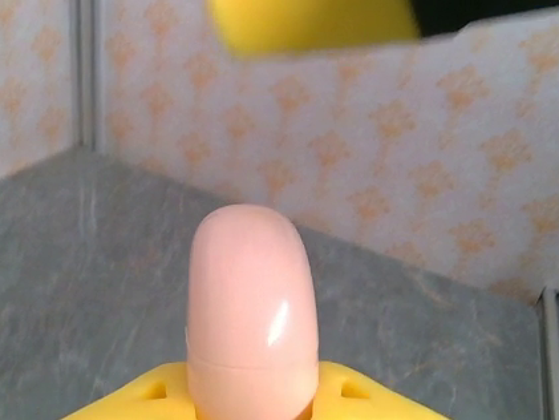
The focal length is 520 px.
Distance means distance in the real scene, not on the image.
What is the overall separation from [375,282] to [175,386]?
0.578 m

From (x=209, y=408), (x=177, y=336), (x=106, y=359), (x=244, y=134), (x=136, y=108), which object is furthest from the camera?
(x=136, y=108)

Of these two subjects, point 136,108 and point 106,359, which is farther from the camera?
point 136,108

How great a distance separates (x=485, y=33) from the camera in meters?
0.595

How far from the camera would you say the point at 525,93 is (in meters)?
0.606

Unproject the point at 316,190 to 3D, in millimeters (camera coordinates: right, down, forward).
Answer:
(52, -28, 756)

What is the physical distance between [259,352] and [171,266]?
1.774ft

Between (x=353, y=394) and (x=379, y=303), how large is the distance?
53.7cm

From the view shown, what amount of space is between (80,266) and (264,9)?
0.509 metres

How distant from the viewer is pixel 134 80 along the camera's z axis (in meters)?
0.797

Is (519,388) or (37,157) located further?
(37,157)

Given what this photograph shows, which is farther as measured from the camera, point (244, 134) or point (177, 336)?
point (244, 134)

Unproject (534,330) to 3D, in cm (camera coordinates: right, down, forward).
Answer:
(28.7, 13.6, 60.8)

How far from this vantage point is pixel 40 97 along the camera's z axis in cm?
75.9

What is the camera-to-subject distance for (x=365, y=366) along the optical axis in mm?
515

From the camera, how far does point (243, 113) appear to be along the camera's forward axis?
2.461ft

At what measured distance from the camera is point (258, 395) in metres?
0.072

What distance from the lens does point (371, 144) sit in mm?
698

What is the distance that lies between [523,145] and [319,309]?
0.309 m

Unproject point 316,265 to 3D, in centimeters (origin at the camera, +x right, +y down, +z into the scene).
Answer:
(4.5, 6.8, 64.9)

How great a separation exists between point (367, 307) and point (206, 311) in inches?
21.08

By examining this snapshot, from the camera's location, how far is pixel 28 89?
0.733 meters

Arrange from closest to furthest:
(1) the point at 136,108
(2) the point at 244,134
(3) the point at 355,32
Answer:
(3) the point at 355,32 < (2) the point at 244,134 < (1) the point at 136,108
